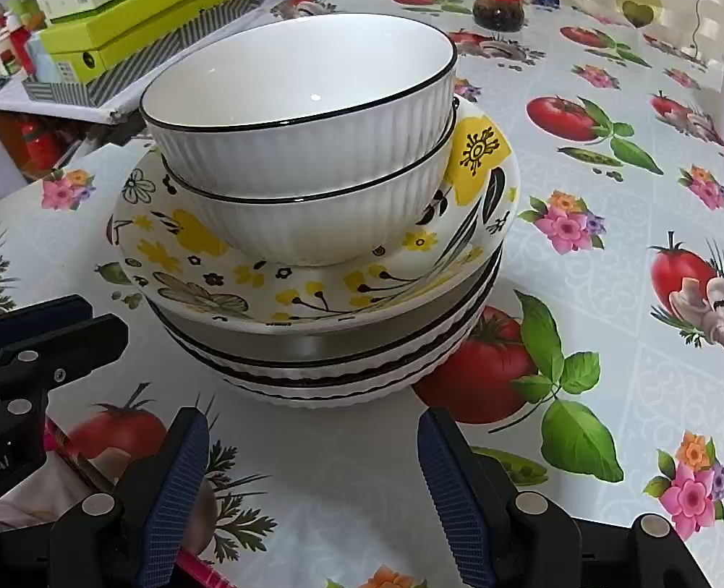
Work out how far the spot at (628, 344) is from the camera's viewpoint.
0.214 m
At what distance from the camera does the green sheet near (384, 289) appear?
Not in this picture
camera to the spot at (112, 8) distance pls
0.380 m
